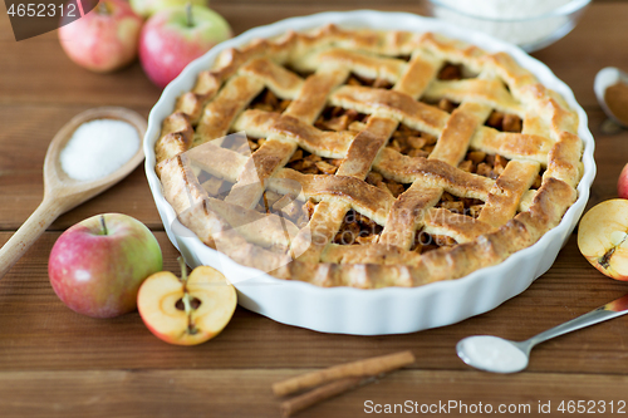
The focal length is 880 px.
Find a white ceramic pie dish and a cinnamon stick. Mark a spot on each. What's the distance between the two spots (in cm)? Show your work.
White ceramic pie dish: at (377, 300), depth ~ 49.0 cm
Cinnamon stick: at (344, 372), depth ~ 49.2 cm
Gap across the image ~ 4.4 cm
Depth gap = 49.2 - 49.0 = 0.2 cm
Distance = sqrt(gap across the image**2 + depth gap**2) = sqrt(4.4**2 + 0.2**2) = 4.4 cm
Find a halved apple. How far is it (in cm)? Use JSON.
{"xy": [186, 305], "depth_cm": 49.8}
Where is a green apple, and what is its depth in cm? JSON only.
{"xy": [103, 264], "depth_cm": 50.3}
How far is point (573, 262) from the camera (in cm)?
56.0
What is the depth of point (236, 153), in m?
0.569
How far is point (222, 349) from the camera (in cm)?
51.3
